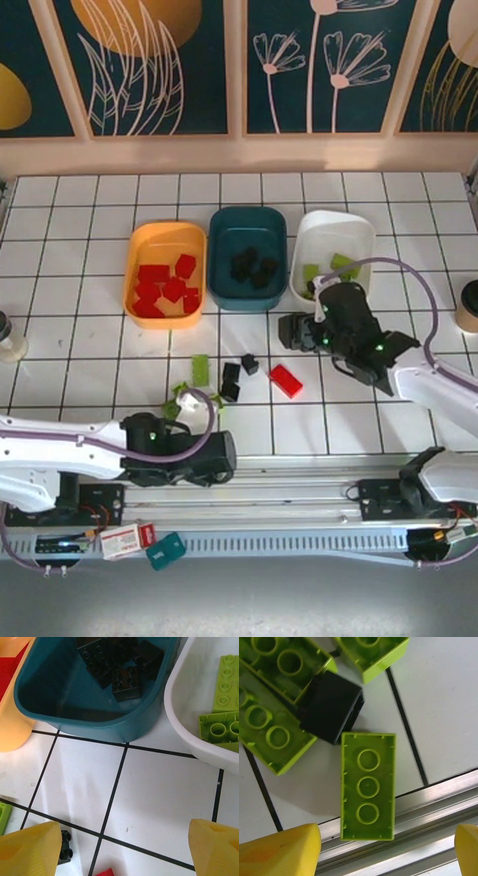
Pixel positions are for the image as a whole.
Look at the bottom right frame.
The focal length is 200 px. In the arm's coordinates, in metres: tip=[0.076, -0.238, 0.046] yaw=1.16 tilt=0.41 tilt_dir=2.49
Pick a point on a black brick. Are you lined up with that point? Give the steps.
Black brick: at (331, 705)
Going straight down, the gripper lands at: (382, 815)
Offset right in the picture: about -0.025 m
Offset up in the picture: about 0.060 m
Picture right, in the arm's axes = (cos(yaw), sin(yaw)) = (cos(1.16), sin(1.16)) = (0.399, 0.917)
Picture up, in the arm's axes = (-sin(yaw), cos(yaw)) = (-0.917, 0.399)
Move = offset right * picture right + offset up * picture up = -0.025 * (0.399, 0.917) + 0.060 * (-0.917, 0.399) = (-0.065, 0.001) m
Target = tip + move = (0.076, -0.238) + (-0.065, 0.001) = (0.011, -0.237) m
Distance to move = sqrt((-0.065)^2 + 0.001^2) = 0.065 m
Lined up (within 0.02 m)? 0.065 >= 0.02, so no
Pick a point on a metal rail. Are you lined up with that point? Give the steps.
Metal rail: at (466, 794)
Going straight down, the gripper lands at: (382, 815)
Offset right in the picture: about 0.059 m
Offset up in the picture: about 0.008 m
Picture right, in the arm's axes = (cos(yaw), sin(yaw)) = (cos(1.16), sin(1.16)) = (0.399, 0.917)
Picture up, in the arm's axes = (-sin(yaw), cos(yaw)) = (-0.917, 0.399)
Move = offset right * picture right + offset up * picture up = 0.059 * (0.399, 0.917) + 0.008 * (-0.917, 0.399) = (0.016, 0.057) m
Target = tip + move = (0.076, -0.238) + (0.016, 0.057) = (0.092, -0.181) m
Distance to move = sqrt(0.016^2 + 0.057^2) = 0.059 m
Lined up (within 0.02 m)? 0.059 >= 0.02, so no
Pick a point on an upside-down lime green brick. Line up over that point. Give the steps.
Upside-down lime green brick: at (368, 787)
Going straight down, the gripper lands at: (382, 815)
Offset right in the picture: about -0.009 m
Offset up in the picture: about 0.017 m
Picture right, in the arm's axes = (cos(yaw), sin(yaw)) = (cos(1.16), sin(1.16)) = (0.399, 0.917)
Picture up, in the arm's axes = (-sin(yaw), cos(yaw)) = (-0.917, 0.399)
Move = offset right * picture right + offset up * picture up = -0.009 * (0.399, 0.917) + 0.017 * (-0.917, 0.399) = (-0.019, -0.001) m
Target = tip + move = (0.076, -0.238) + (-0.019, -0.001) = (0.057, -0.239) m
Distance to move = sqrt((-0.019)^2 + (-0.001)^2) = 0.019 m
Lined up already (within 0.02 m)? 0.019 < 0.02, so yes
